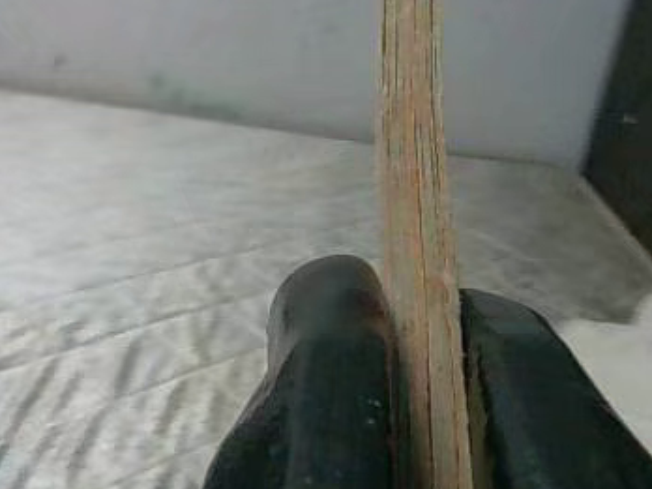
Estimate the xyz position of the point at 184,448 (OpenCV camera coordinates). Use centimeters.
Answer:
(-12.5, 18.0, 67.5)

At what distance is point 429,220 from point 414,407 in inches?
0.88

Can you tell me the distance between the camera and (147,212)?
1081 millimetres

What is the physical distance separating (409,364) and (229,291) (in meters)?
0.855

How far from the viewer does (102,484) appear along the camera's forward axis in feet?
2.059

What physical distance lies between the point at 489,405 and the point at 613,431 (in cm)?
1.1

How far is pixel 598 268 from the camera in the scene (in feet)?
3.661

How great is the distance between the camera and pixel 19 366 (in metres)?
0.747

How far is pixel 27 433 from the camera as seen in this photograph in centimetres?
66.7

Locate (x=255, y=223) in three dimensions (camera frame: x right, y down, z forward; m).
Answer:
(-0.100, -0.029, 1.098)

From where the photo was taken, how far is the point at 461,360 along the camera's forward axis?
75mm

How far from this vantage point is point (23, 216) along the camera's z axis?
3.366ft

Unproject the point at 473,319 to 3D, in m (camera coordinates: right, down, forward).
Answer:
(0.015, 0.008, 0.079)

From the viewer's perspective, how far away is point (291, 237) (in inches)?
42.37

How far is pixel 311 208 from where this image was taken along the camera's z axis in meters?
1.175
